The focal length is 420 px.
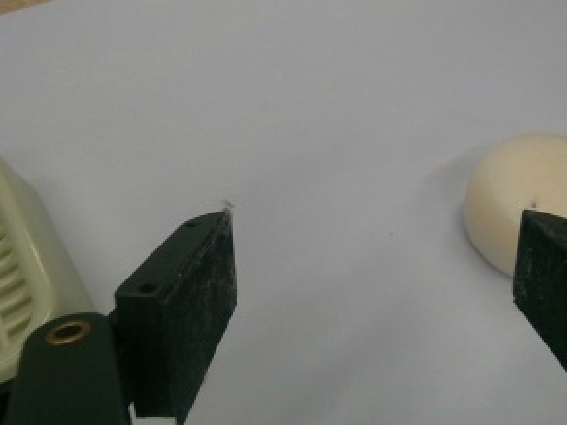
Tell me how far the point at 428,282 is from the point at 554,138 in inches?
3.39

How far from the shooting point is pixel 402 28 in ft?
0.961

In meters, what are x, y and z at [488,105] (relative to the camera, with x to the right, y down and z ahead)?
(0.123, -0.064, 0.241)

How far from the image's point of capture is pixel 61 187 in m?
0.227

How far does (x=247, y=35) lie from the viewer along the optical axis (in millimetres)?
296

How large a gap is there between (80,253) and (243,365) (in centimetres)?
9.5

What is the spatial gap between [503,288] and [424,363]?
2.00 inches

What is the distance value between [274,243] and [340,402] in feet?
0.245

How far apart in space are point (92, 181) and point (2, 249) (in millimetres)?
55

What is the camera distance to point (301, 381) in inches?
6.26

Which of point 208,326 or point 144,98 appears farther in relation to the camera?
point 144,98

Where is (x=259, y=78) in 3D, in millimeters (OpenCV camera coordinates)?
(-14, -84, 268)

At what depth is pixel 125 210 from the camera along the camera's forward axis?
0.705 ft

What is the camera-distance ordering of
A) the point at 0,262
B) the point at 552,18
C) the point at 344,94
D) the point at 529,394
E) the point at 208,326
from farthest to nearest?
the point at 552,18, the point at 344,94, the point at 0,262, the point at 529,394, the point at 208,326

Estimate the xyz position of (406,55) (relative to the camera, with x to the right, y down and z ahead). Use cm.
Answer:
(8.2, -10.5, 27.4)

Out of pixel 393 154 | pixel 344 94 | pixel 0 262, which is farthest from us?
pixel 344 94

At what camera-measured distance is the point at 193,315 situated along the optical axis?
77 millimetres

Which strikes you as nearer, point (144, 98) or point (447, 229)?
point (447, 229)

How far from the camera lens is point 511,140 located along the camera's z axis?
17.8 centimetres

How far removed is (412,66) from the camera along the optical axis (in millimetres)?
266

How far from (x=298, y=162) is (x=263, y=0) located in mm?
167

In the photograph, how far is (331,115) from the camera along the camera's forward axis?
244mm

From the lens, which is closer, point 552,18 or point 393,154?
point 393,154
